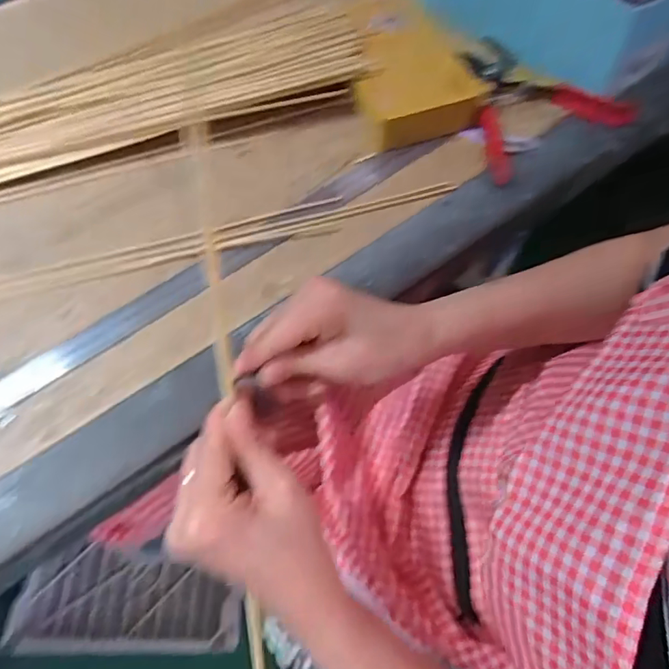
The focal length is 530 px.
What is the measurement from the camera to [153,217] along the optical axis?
0.493m

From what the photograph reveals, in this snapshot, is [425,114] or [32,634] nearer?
[425,114]

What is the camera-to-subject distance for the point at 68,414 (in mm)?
407

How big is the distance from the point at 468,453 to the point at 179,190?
351 mm

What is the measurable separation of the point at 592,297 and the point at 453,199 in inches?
6.24

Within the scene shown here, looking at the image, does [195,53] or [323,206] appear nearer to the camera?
[323,206]

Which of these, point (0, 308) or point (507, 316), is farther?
point (0, 308)

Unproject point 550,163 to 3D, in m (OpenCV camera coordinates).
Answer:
(0.203, -0.161, 0.502)

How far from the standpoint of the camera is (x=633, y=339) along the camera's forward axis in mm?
300

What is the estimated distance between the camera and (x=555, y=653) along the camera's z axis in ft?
0.874

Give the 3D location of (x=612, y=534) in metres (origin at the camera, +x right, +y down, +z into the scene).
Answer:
(0.127, 0.092, 0.245)

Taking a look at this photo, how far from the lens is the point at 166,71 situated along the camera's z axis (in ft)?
1.745

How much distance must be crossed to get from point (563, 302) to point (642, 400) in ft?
0.436

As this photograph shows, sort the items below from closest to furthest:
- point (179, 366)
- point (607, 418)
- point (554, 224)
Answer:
point (607, 418)
point (179, 366)
point (554, 224)

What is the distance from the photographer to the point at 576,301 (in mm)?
382

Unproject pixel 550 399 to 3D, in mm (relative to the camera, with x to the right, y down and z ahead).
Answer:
(150, 46, 373)

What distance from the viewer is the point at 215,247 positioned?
1.545 feet

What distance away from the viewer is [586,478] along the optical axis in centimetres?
27.4

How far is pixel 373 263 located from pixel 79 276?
254 millimetres

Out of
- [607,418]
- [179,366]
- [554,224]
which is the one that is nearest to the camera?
[607,418]

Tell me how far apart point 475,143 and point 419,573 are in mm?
396

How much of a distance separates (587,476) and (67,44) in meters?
0.803

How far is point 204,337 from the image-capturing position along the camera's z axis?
1.406 ft
